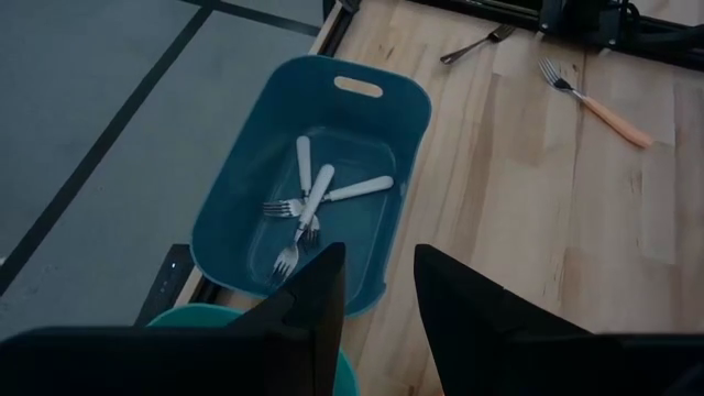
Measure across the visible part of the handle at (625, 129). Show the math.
Actual size ≈ 11.1 cm
Edge pixels: (582, 100), (649, 145)
Apparent size = √((649 − 582)² + (145 − 100)²) = 81 px
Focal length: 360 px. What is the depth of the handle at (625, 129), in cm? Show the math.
Distance from the camera = focal length × actual size / apparent size = 360 × 11.1 / 81 = 49.3 cm
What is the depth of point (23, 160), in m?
1.446
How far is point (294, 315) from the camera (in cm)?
6.3
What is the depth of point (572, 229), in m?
0.457
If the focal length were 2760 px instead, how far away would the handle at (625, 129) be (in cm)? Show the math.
Distance from the camera = focal length × actual size / apparent size = 2760 × 11.1 / 81 = 378.2 cm
